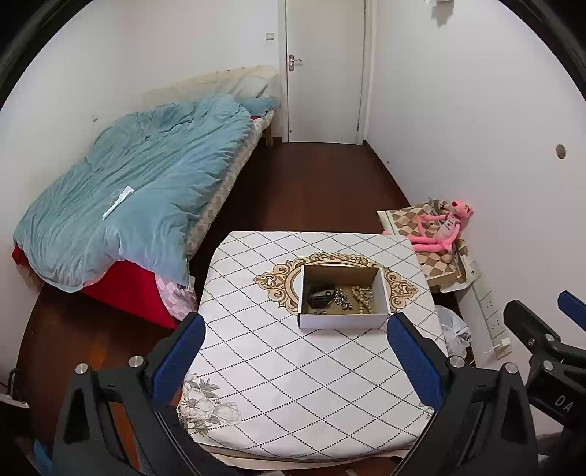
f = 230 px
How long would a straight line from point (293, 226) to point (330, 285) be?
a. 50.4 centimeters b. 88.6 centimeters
b
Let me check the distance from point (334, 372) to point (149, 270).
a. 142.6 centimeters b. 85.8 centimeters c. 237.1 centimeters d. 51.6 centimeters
d
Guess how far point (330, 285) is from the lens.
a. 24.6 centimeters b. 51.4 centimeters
b
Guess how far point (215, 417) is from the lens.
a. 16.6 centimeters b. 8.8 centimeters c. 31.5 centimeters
c
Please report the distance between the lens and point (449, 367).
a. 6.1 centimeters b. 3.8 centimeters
a
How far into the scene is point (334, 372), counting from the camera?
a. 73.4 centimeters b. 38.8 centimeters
b
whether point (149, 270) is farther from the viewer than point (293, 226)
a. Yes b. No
b
